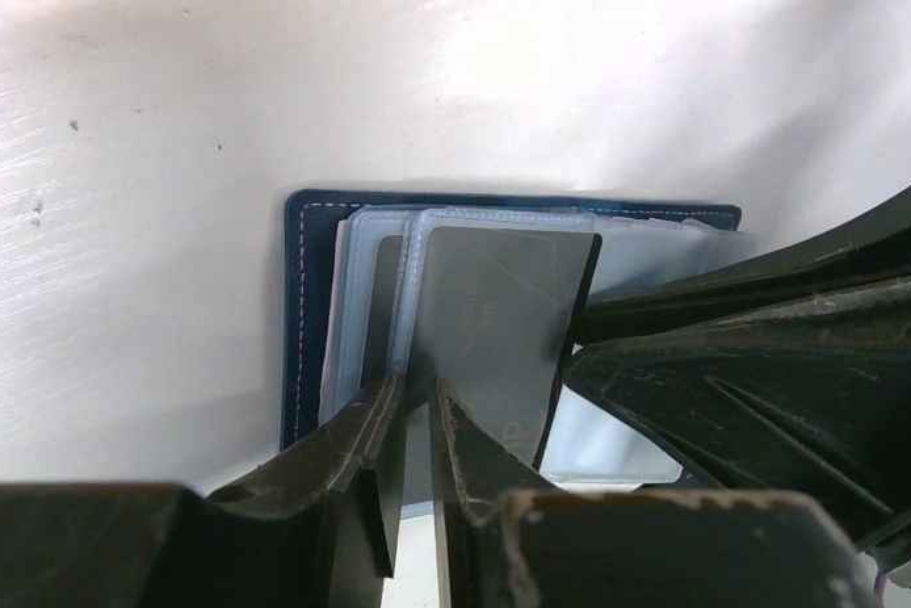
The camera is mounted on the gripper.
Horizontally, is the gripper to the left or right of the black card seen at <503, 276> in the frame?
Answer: left
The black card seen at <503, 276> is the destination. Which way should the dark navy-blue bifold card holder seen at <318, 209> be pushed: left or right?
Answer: right
